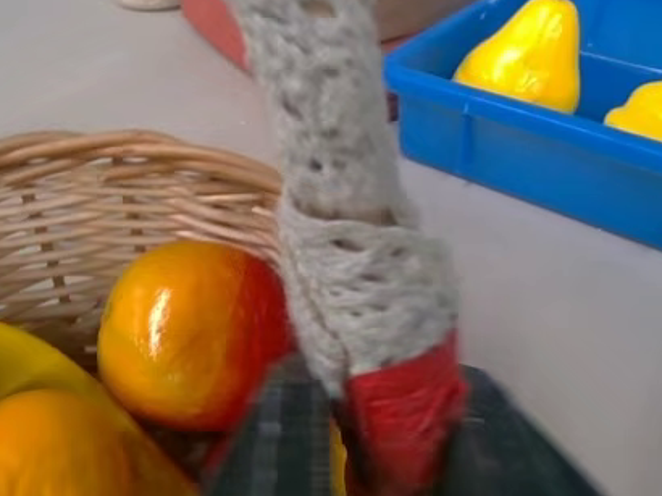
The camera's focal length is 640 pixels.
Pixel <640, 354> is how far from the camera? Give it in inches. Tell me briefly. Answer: From the lens, pixel <640, 354> is about 11.0 inches away.
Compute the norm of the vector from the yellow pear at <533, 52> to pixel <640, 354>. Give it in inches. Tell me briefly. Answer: The direct distance between the yellow pear at <533, 52> and pixel <640, 354> works out to 7.1 inches.
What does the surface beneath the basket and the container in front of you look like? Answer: It is a plain, smooth, light grey surface, like a tabletop.
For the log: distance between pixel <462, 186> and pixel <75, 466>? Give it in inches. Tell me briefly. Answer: Pixel <75, 466> lies at a distance from pixel <462, 186> of about 11.1 inches.
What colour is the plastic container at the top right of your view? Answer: Bright blue.
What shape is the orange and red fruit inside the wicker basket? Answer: It is round, roughly like a ball.
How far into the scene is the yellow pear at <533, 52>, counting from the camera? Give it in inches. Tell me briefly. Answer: The estimated depth of the yellow pear at <533, 52> from the camera is 14.3 inches.
